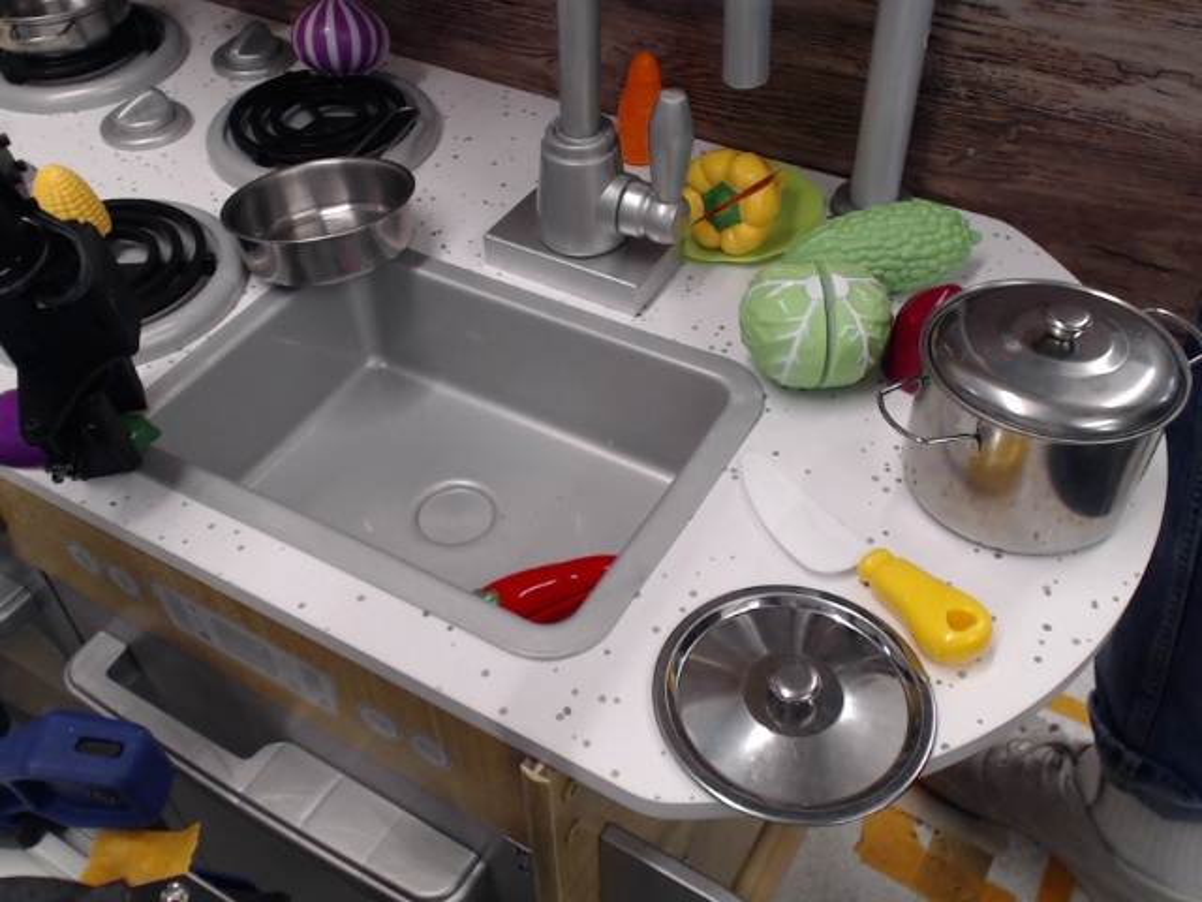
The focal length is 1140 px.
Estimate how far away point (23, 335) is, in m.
0.430
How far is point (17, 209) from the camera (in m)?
0.410
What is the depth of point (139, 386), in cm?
50.7
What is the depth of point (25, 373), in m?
0.442
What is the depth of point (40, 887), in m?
0.264
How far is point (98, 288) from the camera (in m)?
0.421
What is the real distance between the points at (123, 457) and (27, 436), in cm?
5.3
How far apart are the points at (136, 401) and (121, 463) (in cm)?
3.8
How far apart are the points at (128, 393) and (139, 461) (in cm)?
3.7
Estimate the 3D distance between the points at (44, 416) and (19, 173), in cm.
8.8
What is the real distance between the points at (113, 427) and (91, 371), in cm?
3.0
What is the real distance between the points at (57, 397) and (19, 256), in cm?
5.4
